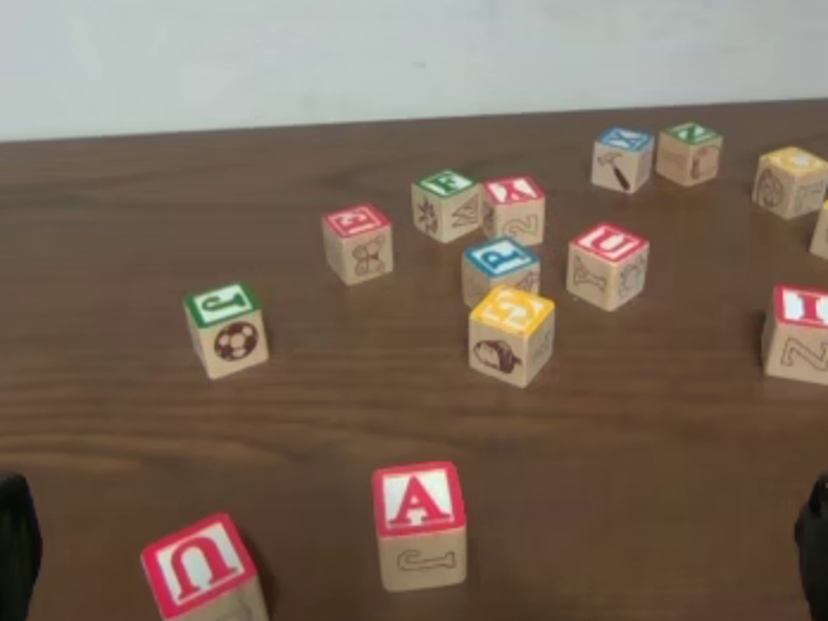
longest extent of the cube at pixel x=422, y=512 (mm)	43
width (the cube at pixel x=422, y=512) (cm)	3.0
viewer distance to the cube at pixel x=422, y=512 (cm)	26.0
